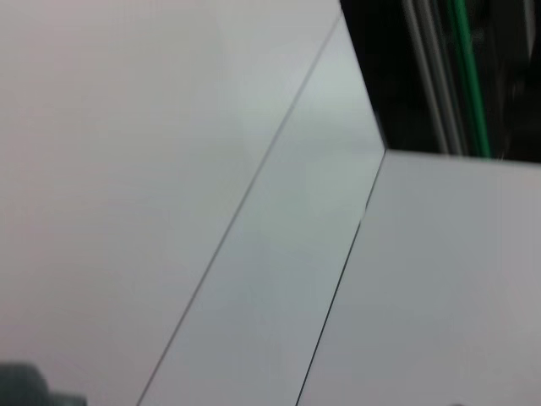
**the depth at point (112, 372)?
1: 563 mm 2: 1143 mm**
1: 563 mm

**the depth at the green strip near (466, 76)?
1: 5852 mm 2: 2814 mm**
2: 2814 mm

**the depth at point (145, 230)?
1: 595 mm 2: 275 mm**
1: 595 mm

**the depth at point (24, 341)?
1: 474 mm 2: 789 mm**
1: 474 mm

**the depth at point (500, 111)?
1: 5519 mm 2: 3065 mm**
2: 3065 mm

**the depth at point (301, 31)?
1: 893 mm 2: 1570 mm**
1: 893 mm

